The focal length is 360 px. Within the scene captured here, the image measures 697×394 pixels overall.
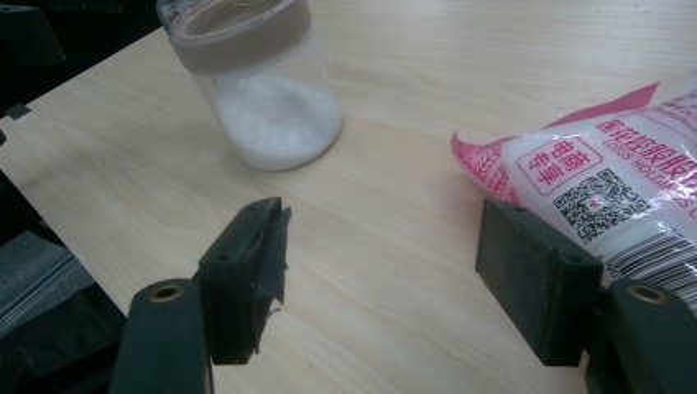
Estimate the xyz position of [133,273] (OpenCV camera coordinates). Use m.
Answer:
(-0.130, 0.047, 0.216)

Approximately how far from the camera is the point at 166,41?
0.497 meters

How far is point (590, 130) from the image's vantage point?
0.143 metres

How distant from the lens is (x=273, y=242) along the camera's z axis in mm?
87

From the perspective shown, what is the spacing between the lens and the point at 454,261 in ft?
0.553

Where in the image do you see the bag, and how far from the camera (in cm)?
(613,192), 11.8 cm

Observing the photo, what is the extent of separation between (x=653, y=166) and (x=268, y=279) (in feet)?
0.415

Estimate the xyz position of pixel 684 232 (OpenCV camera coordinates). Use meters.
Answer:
(0.096, 0.010, 0.101)

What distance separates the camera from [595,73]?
9.19 inches

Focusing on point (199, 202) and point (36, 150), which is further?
point (36, 150)

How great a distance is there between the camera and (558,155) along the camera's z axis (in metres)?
0.142

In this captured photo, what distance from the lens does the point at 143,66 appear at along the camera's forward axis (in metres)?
0.459

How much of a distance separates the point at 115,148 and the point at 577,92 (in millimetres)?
376

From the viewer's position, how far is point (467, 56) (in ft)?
0.931

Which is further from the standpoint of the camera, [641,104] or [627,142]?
[641,104]

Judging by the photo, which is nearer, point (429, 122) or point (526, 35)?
point (429, 122)

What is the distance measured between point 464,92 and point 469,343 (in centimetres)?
17.6
